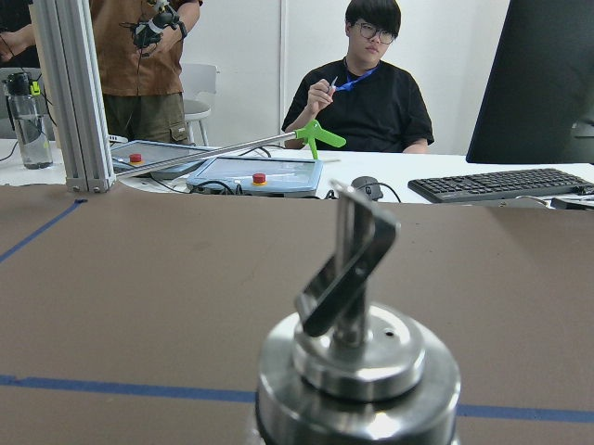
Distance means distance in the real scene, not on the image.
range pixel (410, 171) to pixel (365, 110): 52 cm
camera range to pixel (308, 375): 10 cm
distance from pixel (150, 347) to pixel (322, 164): 80 cm
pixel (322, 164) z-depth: 109 cm
